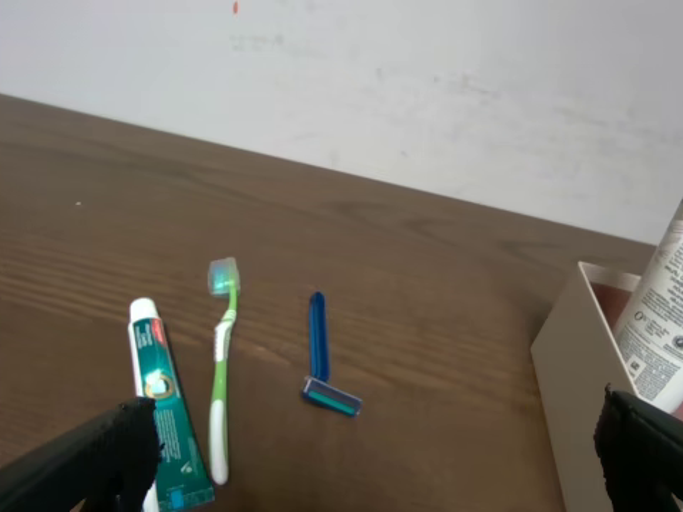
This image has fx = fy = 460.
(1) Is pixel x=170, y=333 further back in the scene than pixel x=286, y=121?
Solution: No.
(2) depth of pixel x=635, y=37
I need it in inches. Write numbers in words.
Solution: Nineteen inches.
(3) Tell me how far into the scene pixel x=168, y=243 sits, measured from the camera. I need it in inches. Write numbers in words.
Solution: Sixteen inches.
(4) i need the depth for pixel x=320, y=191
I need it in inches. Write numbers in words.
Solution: Twenty-two inches.
